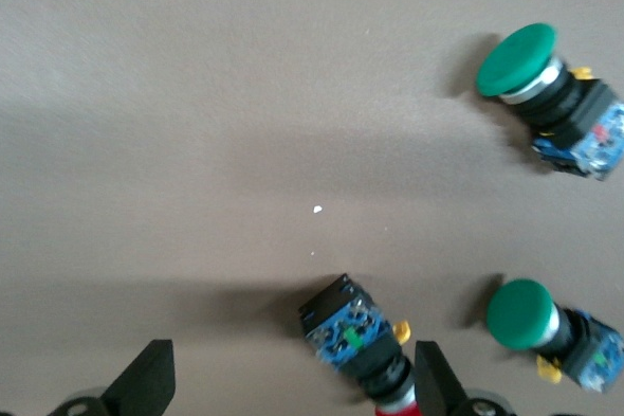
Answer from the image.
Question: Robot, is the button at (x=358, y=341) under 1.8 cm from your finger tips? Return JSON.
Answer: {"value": false}

